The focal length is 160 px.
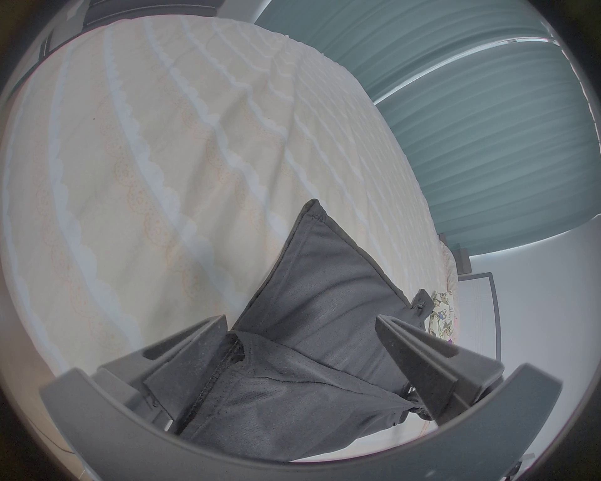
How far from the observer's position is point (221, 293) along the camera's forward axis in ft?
0.376

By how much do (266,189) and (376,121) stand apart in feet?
2.726

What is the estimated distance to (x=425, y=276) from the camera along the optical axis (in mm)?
545

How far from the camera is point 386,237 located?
1.077 ft

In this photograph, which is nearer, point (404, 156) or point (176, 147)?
point (176, 147)

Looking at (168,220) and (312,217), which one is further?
(312,217)

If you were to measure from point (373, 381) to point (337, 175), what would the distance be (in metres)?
0.351

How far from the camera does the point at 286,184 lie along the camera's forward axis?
7.10 inches

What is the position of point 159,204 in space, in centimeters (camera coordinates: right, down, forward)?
(-10.6, -2.7, 9.7)

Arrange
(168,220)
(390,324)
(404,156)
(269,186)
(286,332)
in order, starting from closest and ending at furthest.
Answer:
(390,324) < (168,220) < (286,332) < (269,186) < (404,156)

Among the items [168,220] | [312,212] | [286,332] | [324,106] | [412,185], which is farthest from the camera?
[412,185]

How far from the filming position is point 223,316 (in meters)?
0.088

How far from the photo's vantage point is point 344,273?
0.202 meters

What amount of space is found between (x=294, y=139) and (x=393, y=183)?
1.402 ft

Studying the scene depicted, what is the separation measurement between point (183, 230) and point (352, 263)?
7.73 inches

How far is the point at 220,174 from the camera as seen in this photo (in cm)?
13.3

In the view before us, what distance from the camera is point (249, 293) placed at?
12.9 cm

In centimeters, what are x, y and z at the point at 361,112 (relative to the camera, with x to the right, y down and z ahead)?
(23.6, -49.0, 50.2)

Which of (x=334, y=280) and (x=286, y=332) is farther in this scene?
(x=334, y=280)

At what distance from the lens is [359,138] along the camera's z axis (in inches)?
14.94

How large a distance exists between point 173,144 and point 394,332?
0.692 feet

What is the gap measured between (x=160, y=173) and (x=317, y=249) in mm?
168

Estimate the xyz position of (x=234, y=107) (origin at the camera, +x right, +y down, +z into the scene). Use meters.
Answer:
(-0.078, -0.156, 0.150)
